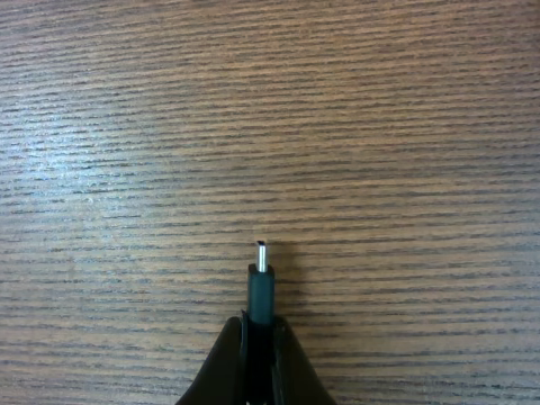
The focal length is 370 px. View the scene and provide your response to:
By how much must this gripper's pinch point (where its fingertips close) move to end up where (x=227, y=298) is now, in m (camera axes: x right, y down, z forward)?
(-0.009, -0.008, 0.004)

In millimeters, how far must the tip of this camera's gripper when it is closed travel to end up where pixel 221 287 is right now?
16

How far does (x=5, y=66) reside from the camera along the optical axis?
107 mm

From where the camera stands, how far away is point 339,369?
9.6cm

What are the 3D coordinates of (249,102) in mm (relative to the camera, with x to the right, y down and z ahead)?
(-6, -27, 99)

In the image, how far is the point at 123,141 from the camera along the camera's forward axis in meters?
0.103

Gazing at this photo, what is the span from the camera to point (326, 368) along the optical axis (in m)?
0.096

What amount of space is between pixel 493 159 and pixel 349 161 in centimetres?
3.6

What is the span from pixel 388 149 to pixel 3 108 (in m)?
0.113

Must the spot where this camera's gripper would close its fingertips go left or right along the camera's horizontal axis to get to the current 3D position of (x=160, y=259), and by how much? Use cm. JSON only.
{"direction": "left", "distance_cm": 2.8}

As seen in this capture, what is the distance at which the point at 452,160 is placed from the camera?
0.094m

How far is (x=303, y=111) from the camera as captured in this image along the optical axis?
0.321ft

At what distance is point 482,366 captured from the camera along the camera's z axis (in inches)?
3.64

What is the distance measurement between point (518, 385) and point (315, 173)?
0.238 ft

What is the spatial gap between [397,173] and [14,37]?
0.119 m

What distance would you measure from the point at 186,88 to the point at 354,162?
5.1 centimetres

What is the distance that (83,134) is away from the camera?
0.104 m

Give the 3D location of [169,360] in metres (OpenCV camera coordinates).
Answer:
(-0.028, 0.044, 0.101)

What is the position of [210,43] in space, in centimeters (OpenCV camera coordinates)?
(-1.6, -4.4, 10.0)

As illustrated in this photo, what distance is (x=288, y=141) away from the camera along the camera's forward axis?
9.8 centimetres

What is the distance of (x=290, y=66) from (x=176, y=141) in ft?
0.123
